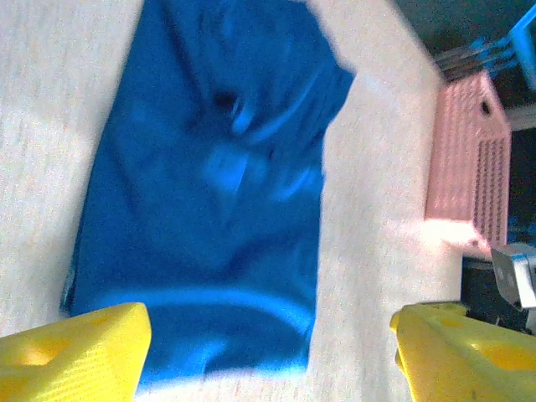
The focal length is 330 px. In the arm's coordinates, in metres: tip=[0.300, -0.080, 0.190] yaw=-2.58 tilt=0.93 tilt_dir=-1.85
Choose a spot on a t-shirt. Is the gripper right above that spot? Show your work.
T-shirt: pixel (210, 210)
Going straight down, the gripper lands at: (99, 270)
Gap right in the image ≈ 0.085 m
Gap up in the image ≈ 0.042 m
Image right, in the arm's axes = (cos(yaw), sin(yaw)) = (cos(-2.58), sin(-2.58)) = (-0.846, -0.533)
Image up, in the arm's axes = (-sin(yaw), cos(yaw)) = (0.533, -0.846)
Move = gap right · image right + gap up · image up = 0.085 · (-0.846, -0.533) + 0.042 · (0.533, -0.846) = (-0.050, -0.081) m
Goal = tip + move = (0.300, -0.080) + (-0.050, -0.081) = (0.250, -0.161) m
Distance to move = √((-0.050)² + (-0.081)²) = 0.095 m
Lined up (within 0.02 m)? 0.095 ≥ 0.02, so no
